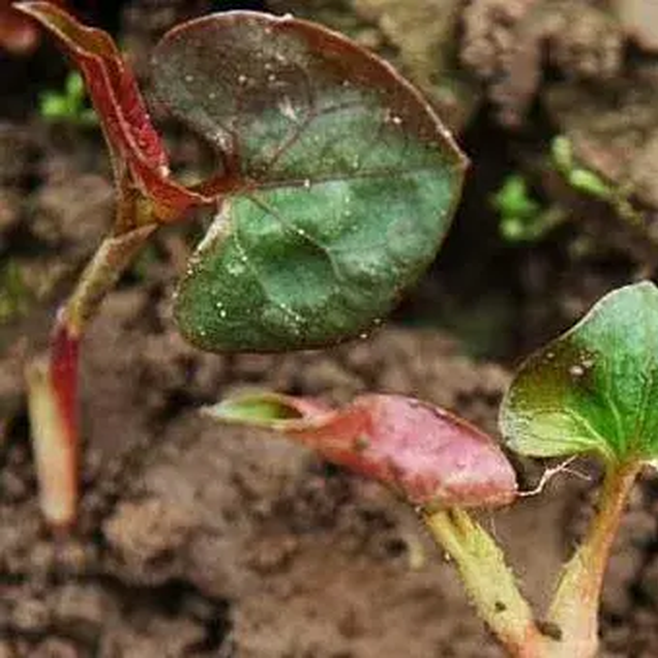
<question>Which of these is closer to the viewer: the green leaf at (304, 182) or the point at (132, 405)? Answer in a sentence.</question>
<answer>The green leaf at (304, 182) sits closer.</answer>
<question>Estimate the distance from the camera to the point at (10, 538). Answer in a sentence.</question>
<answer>I'd say 242 mm.</answer>
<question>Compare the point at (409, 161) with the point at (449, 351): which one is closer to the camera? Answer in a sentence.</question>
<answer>The point at (409, 161) sits closer.</answer>
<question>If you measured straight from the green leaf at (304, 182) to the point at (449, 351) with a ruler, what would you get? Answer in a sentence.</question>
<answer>It comes to 51 mm.</answer>
